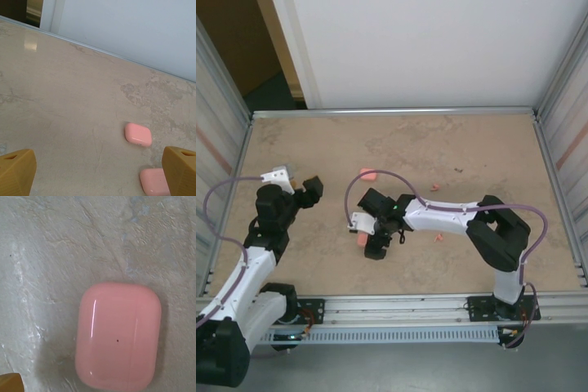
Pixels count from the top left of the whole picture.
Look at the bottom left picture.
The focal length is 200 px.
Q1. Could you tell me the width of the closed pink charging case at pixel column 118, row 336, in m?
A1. 0.045 m.

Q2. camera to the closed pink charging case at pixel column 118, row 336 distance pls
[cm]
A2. 10.6 cm.

